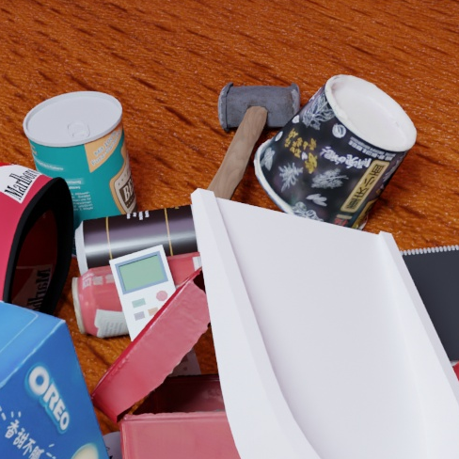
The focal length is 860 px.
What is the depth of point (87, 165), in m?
0.85
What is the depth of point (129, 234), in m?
0.83
